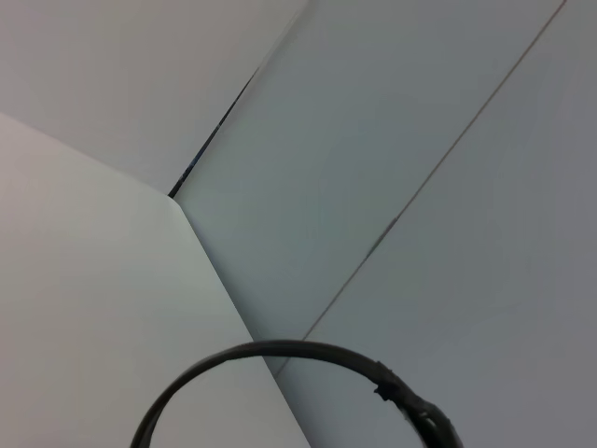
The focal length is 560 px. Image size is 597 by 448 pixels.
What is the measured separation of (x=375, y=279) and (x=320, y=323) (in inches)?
2.94

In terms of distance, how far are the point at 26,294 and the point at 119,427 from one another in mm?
129

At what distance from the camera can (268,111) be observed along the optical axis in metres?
0.762

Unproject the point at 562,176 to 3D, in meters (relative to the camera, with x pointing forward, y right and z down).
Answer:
(0.430, 0.195, -0.037)

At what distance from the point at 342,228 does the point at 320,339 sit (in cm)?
11.5

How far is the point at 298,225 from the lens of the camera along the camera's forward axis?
24.92 inches

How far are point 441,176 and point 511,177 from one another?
6.8 cm

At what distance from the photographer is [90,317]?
17.63 inches

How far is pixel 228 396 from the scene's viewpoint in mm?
483

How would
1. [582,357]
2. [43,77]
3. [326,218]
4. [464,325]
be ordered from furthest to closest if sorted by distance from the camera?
[43,77] → [326,218] → [464,325] → [582,357]

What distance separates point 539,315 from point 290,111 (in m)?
0.423

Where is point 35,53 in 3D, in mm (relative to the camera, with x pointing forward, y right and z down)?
(675, -318, -203)

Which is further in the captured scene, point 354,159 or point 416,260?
point 354,159

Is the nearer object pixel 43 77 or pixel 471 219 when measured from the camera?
pixel 471 219

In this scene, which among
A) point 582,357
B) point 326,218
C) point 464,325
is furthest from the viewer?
point 326,218

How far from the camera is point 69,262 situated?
500 mm

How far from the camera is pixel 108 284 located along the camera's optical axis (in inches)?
20.14

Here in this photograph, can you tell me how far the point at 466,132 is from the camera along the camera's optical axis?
0.511 metres

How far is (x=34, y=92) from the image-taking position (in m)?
0.697

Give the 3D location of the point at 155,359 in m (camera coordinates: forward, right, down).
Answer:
(0.458, -0.120, 0.108)

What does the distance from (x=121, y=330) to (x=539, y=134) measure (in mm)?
372

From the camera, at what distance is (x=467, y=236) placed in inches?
18.53

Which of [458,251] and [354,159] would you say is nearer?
[458,251]
